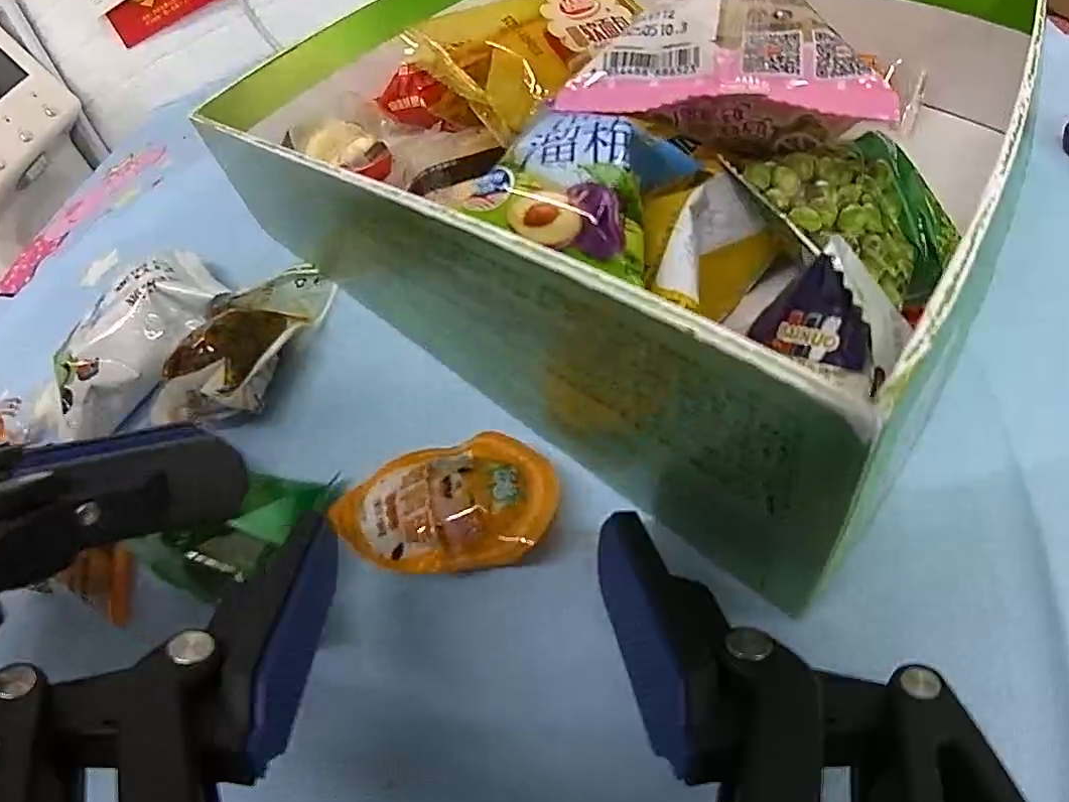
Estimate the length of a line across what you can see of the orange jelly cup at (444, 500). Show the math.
Real span: about 2.9 cm
Edges: (430, 448), (465, 572)
Apparent span = sqrt((465 - 430)^2 + (572 - 448)^2) = 129 px
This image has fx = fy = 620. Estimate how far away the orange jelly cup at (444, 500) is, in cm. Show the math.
Depth = focal length * real span / apparent span = 620 * 2.9 / 129 = 13.9 cm
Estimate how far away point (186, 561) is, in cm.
13.7
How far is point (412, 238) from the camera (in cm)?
12.0
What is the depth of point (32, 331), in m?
0.336
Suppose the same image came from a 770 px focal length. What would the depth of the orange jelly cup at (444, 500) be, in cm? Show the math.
Depth = focal length * real span / apparent span = 770 * 2.9 / 129 = 17.3 cm
